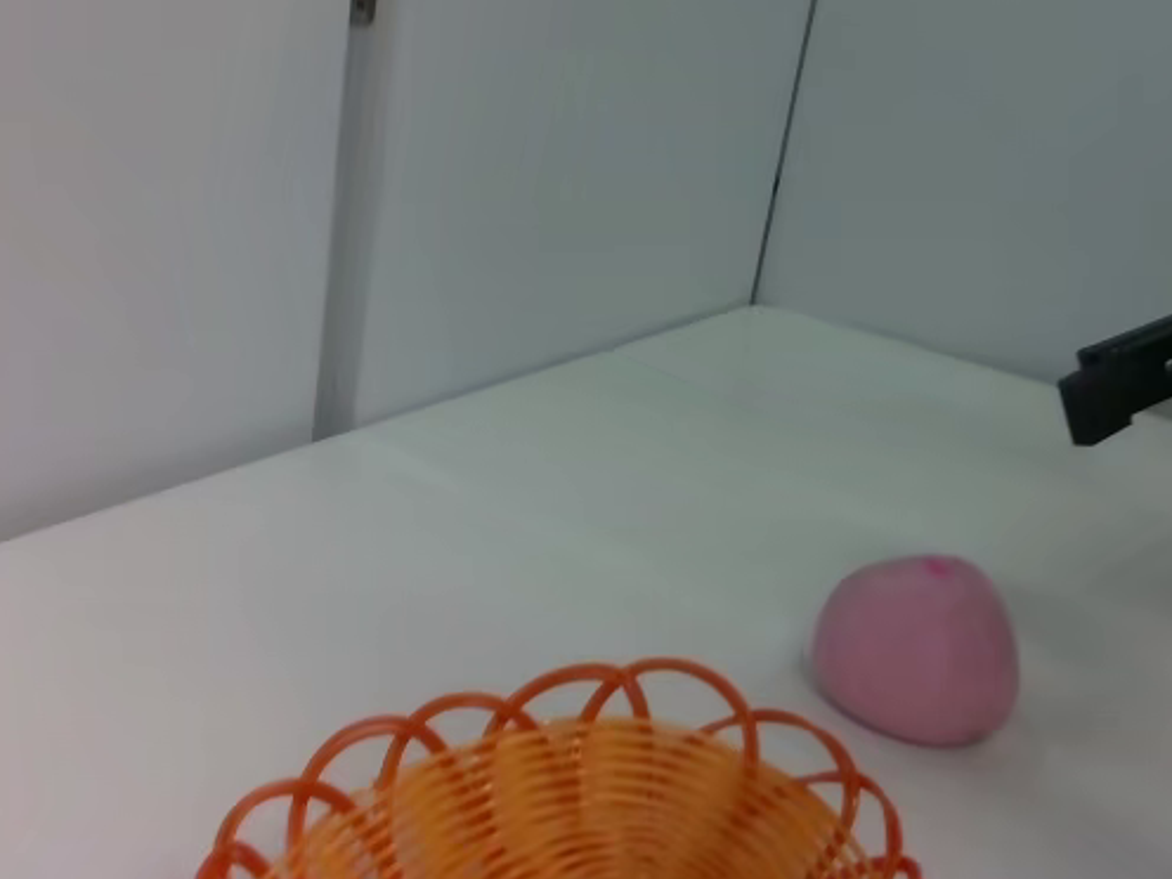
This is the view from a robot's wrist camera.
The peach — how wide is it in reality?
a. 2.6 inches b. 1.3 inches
a
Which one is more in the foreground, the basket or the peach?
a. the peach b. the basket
b
